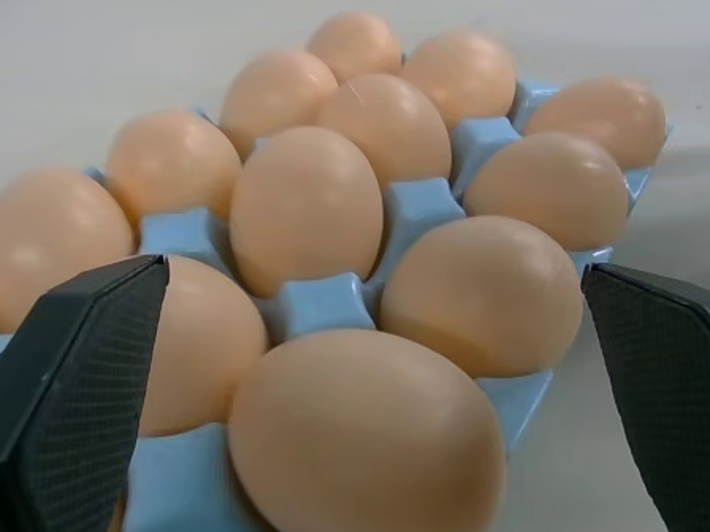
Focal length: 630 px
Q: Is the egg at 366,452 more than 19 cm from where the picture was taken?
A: No.
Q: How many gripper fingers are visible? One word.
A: Two
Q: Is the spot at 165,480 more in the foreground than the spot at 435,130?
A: Yes.
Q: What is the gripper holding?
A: Nothing, as far as visible
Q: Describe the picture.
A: Brown eggs sit in a light blue tray on a pale surface, with dark gripper fingers at the sides of the view.
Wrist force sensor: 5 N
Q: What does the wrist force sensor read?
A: The wrist force sensor reads 5 N.
